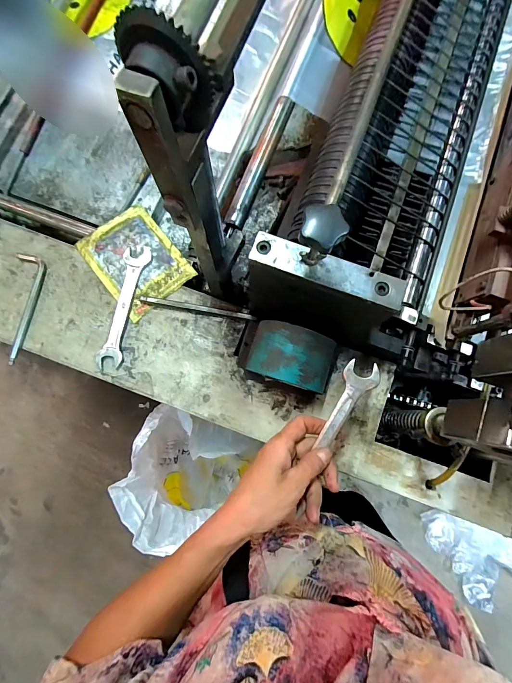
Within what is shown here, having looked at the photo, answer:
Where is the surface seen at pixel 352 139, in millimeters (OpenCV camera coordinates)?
(108, -227, 378)

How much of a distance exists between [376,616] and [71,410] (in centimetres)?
129.8

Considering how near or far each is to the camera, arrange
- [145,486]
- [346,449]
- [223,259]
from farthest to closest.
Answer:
1. [145,486]
2. [346,449]
3. [223,259]

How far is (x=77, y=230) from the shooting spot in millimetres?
502

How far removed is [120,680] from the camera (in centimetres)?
26.3

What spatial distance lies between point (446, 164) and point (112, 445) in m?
1.316

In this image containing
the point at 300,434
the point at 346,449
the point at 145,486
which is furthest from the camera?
the point at 145,486

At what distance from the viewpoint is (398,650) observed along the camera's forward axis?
0.253 metres

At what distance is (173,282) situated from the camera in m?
0.482

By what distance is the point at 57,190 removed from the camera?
55.3cm

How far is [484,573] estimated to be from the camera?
125.9 centimetres

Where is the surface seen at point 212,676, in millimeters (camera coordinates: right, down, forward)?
(-28, 216, 216)

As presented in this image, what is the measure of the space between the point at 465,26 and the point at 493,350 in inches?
21.93

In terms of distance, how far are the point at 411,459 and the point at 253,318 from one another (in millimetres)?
283

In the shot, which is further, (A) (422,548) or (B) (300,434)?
(A) (422,548)

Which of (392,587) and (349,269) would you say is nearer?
(349,269)

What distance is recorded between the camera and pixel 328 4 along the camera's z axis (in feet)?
1.557

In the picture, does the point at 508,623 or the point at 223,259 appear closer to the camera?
the point at 223,259

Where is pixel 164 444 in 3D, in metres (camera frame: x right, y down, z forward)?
(-0.276, 0.311, 1.013)

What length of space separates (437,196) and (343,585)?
18.99 inches

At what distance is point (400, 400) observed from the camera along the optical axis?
49.9 centimetres

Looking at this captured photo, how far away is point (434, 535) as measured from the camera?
1274mm

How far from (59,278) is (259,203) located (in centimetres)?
34.6
